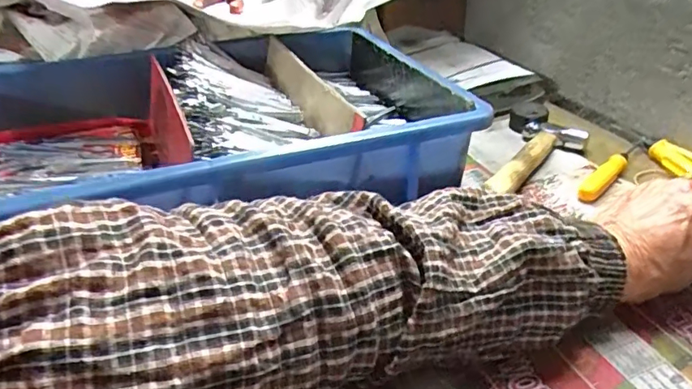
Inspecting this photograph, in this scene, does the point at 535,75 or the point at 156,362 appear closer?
the point at 156,362

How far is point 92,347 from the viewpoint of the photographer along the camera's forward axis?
156 mm

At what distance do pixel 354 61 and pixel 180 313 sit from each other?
460 millimetres

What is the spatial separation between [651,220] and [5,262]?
318 millimetres

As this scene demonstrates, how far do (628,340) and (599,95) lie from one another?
0.33 m

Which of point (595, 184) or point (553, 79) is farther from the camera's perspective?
point (553, 79)

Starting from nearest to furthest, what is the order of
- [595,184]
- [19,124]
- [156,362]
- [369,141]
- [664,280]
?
[156,362]
[664,280]
[369,141]
[595,184]
[19,124]

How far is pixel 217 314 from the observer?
0.18 metres

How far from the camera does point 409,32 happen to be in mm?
684

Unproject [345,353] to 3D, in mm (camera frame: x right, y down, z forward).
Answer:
(0, 65, 206)

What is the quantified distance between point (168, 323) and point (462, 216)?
159 millimetres

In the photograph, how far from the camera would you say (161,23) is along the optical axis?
532 millimetres

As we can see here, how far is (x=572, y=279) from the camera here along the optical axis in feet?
0.85

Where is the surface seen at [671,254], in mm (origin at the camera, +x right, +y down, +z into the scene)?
(185, 34, 284)

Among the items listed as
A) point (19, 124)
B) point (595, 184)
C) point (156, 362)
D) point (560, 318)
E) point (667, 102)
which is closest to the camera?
point (156, 362)

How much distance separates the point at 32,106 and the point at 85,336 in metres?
0.46

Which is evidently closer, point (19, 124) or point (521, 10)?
point (19, 124)

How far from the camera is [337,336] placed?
0.20m

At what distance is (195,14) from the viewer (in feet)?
1.76

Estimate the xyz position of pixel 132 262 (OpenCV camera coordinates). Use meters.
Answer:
(-0.074, 0.024, 0.179)

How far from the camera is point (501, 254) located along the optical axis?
0.820ft

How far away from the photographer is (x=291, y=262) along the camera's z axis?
0.679 feet
